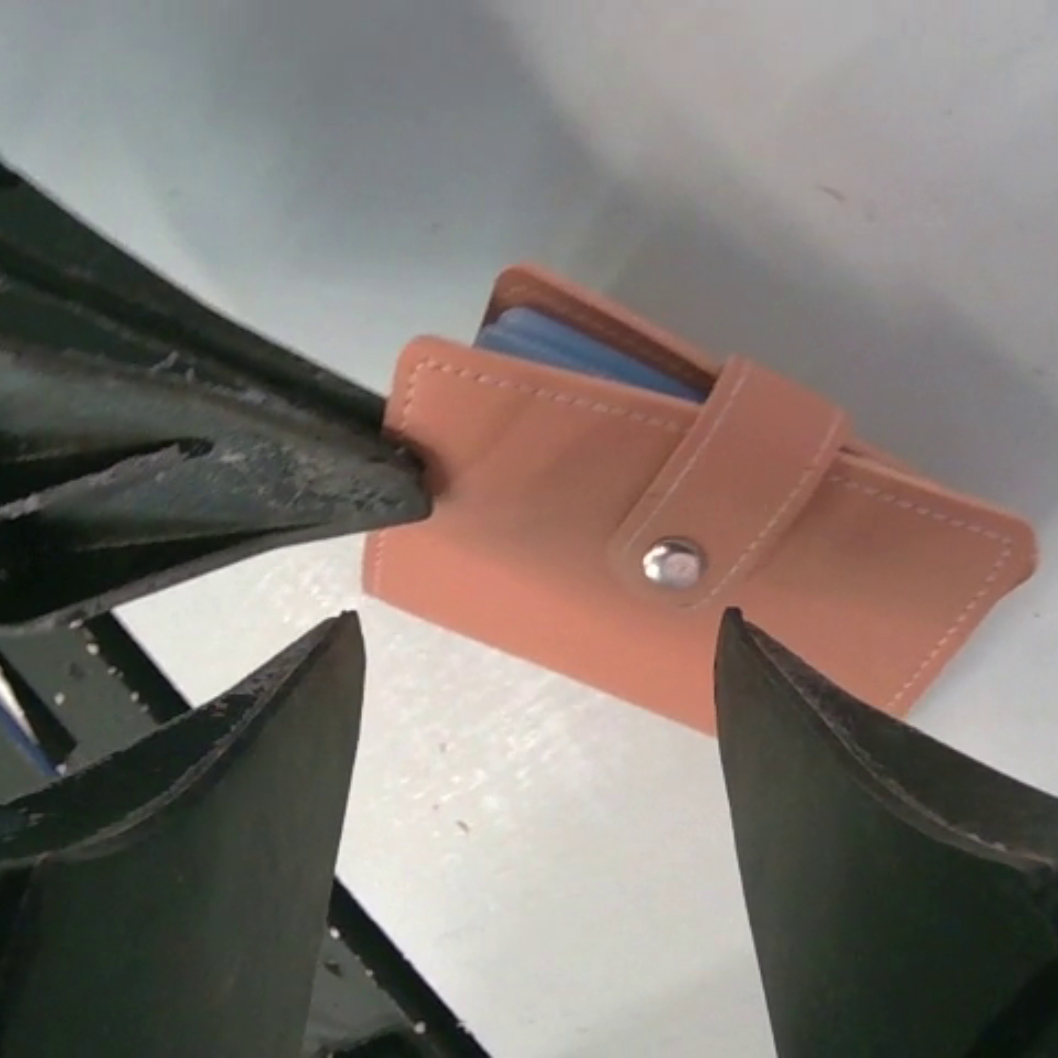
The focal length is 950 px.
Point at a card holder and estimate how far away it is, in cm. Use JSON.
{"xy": [664, 490], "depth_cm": 14.8}
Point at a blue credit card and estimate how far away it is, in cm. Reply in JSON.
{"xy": [527, 336], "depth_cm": 15.9}
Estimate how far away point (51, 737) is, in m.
0.315
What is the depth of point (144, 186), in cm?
22.6
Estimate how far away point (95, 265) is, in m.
0.141
